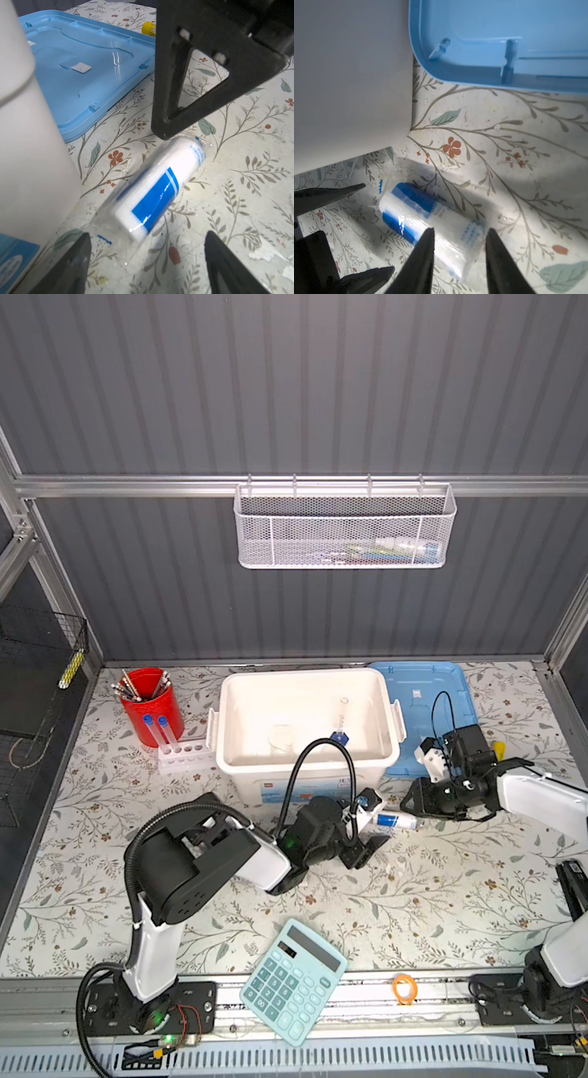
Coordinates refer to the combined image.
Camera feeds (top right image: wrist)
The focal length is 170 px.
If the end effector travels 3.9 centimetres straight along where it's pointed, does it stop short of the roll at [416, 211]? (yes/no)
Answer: no
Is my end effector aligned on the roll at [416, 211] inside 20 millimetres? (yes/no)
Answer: no
